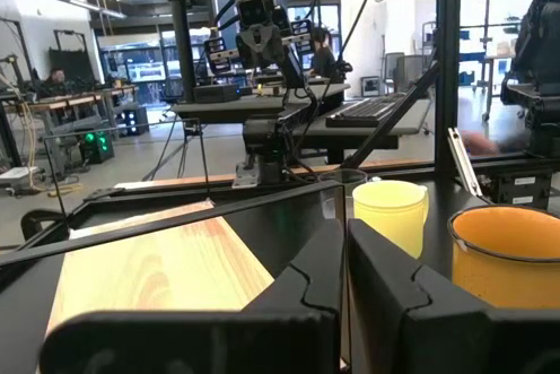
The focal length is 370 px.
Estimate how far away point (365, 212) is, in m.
0.42
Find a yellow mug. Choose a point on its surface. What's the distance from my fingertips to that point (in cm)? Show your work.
Where the fingertips would meet: at (345, 238), depth ~ 11.0 cm
Yellow mug: at (390, 200), depth ~ 44.6 cm
Ahead = object depth - fingertip depth = 44.6 - 11.0 = 33.6 cm
Right of the fingertips ~ 8.6 cm
Down from the fingertips ~ 1.3 cm
Total distance = sqrt(ahead**2 + right**2 + down**2) = sqrt(33.6**2 + 8.6**2 + 1.3**2) = 34.7 cm
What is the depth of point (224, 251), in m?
0.43
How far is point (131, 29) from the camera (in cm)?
515.9
